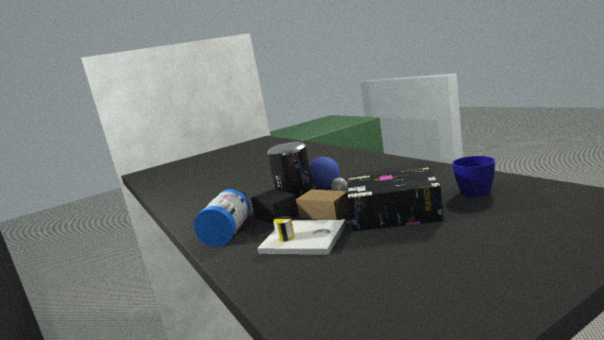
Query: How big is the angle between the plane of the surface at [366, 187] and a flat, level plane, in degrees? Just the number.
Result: 0
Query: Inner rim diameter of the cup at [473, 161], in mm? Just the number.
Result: 60
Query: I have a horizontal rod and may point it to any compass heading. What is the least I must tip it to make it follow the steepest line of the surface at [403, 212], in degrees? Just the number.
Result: 90
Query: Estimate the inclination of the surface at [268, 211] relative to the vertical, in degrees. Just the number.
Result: 1
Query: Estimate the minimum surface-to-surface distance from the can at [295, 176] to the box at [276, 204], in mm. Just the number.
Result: 11
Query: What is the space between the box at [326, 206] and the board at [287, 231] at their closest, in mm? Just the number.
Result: 13
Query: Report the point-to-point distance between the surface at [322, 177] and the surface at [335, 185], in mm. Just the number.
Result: 37
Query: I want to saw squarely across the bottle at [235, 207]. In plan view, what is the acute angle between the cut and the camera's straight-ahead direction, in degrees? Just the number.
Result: 80
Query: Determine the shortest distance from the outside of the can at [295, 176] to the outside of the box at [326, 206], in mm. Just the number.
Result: 31
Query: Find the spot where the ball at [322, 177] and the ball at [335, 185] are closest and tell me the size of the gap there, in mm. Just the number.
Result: 7
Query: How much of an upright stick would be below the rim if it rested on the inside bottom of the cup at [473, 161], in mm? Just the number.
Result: 50
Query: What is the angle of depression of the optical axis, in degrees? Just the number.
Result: 15
